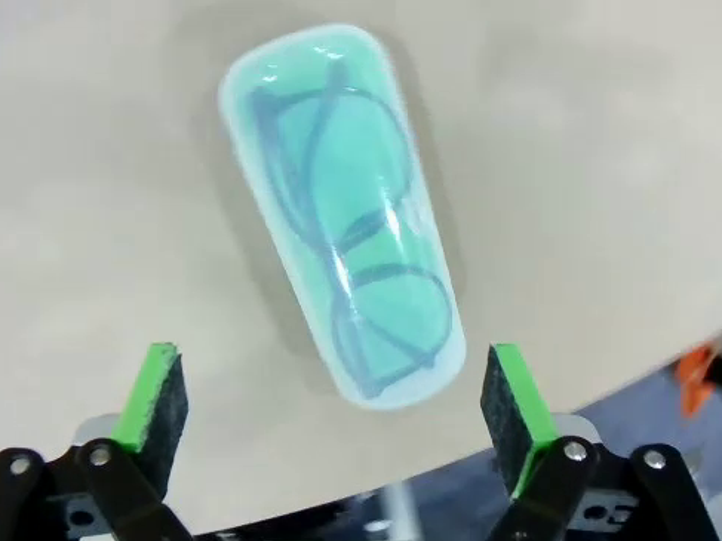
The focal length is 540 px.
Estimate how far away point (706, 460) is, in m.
2.057
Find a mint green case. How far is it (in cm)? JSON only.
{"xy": [310, 100], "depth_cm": 17.8}
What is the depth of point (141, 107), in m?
0.192
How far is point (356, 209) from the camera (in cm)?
19.4
